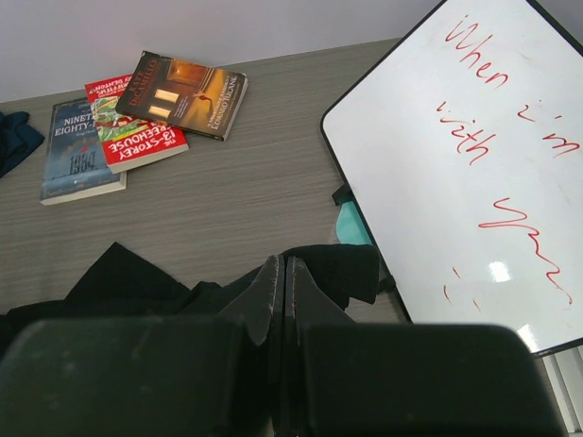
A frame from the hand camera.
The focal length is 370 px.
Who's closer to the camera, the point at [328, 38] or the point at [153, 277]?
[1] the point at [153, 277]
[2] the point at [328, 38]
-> 1
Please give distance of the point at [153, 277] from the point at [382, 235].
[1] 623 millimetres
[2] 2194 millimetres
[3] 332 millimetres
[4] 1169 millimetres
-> 3
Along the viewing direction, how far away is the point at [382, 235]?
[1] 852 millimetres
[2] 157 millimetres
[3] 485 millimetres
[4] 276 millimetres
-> 3
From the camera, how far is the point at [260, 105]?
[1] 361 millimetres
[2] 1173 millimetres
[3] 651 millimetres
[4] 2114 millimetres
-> 3
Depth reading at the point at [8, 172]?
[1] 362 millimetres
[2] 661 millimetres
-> 2
